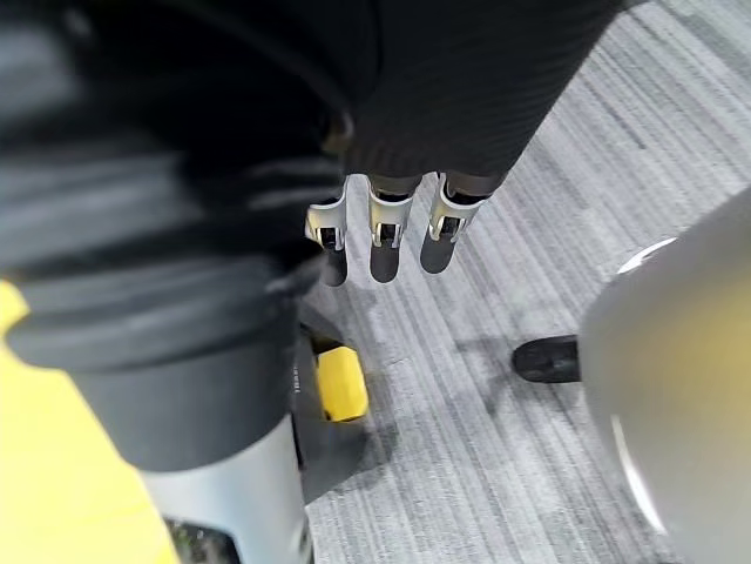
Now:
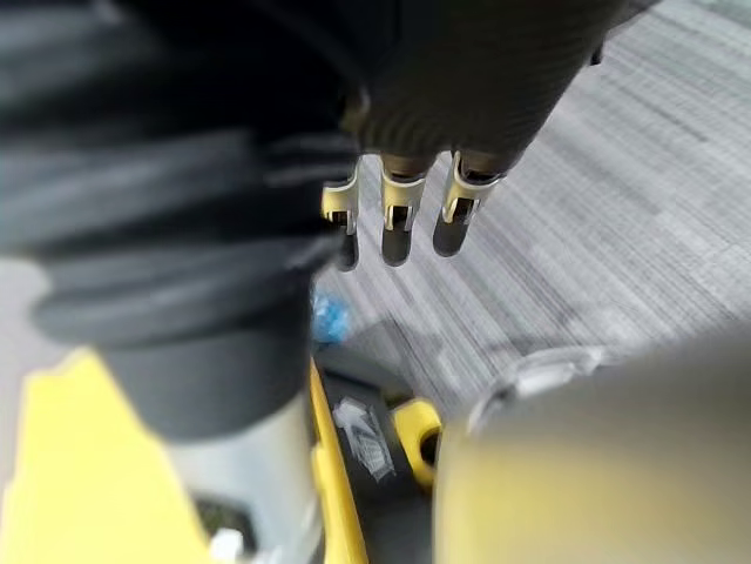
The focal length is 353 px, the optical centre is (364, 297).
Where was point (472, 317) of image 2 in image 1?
[408, 278]
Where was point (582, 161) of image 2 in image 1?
[534, 148]
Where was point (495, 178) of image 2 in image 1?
on the gripper
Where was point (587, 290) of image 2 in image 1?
[510, 268]
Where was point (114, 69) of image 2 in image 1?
on the gripper
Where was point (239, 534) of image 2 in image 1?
moved
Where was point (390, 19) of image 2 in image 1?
on the gripper
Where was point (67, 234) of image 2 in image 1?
on the gripper
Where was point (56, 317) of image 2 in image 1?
on the gripper
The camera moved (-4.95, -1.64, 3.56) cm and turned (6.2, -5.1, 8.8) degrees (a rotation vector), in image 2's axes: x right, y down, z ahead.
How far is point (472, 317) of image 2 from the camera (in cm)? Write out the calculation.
Match in image 1: (408, 278)
Lens distortion: small
Corrected for the turn = (408, 278) rotated by (-6.2, 5.1, -8.8) degrees = (440, 307)
Parallax in x = 440 − 472 = -32 px
Pixels from centre = 440 − 364 = 76 px
Depth = (focal length × move right − pixels from centre × move ahead) ÷ parallax = (353 × (-4.95) − 76 × 3.56) ÷ (-32) = (-1747.35 − 270.56) ÷ (-32) = -2017.91 ÷ (-32) = 63.1 cm
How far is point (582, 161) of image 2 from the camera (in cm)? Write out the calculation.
Match in image 1: (534, 148)
Lens distortion: small
Corrected for the turn = (534, 148) rotated by (-6.2, 5.1, -8.8) degrees = (543, 159)
Parallax in x = 543 − 582 = -39 px
Pixels from centre = 543 − 364 = 179 px
Depth = (focal length × move right − pixels from centre × move ahead) ÷ parallax = (353 × (-4.95) − 179 × 3.56) ÷ (-39) = (-1747.35 − 637.24) ÷ (-39) = -2384.59 ÷ (-39) = 61.1 cm
